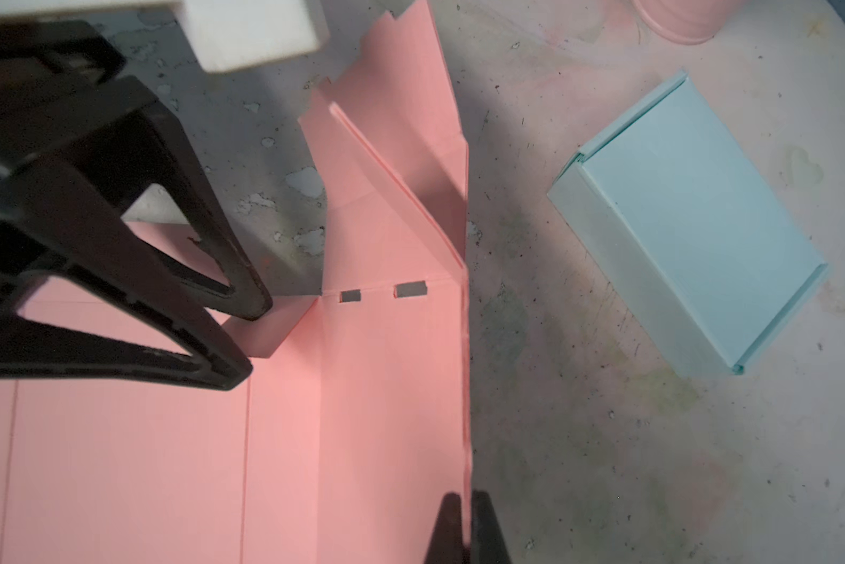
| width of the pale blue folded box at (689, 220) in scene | 15.2 centimetres. |
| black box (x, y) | Not in this picture. |
